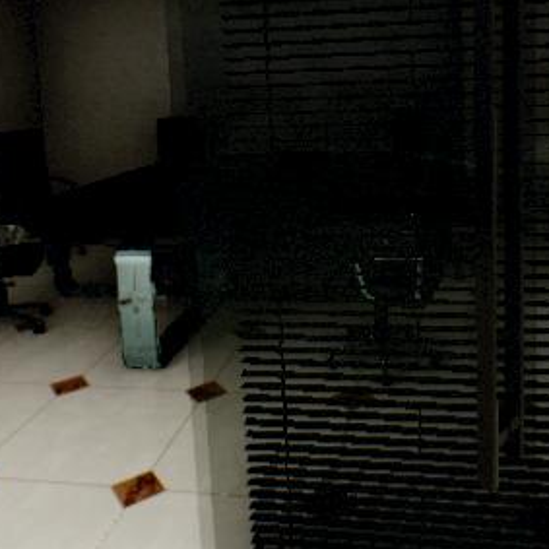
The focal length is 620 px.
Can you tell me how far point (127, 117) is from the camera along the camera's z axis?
794 cm

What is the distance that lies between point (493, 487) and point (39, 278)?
15.9 feet

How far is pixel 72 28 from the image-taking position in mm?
7743

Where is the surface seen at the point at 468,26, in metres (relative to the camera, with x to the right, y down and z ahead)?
(2.13, -2.72, 6.22)

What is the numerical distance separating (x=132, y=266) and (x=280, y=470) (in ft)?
5.81

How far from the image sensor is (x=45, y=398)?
343 cm

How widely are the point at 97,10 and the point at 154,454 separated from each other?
648 cm

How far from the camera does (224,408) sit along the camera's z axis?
10.5ft

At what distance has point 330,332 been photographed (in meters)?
3.94

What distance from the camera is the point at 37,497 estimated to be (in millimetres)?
2682

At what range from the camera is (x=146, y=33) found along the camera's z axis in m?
7.53

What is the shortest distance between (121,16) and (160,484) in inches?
256

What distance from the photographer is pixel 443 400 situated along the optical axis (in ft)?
10.1

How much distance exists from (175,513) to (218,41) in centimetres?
611

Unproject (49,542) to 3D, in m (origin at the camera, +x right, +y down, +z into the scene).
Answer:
(-0.75, 0.87, 2.44)

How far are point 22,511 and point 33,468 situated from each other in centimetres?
27

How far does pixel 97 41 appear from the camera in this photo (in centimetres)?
772

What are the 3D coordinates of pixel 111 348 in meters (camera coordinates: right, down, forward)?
(-0.95, 0.38, 3.97)
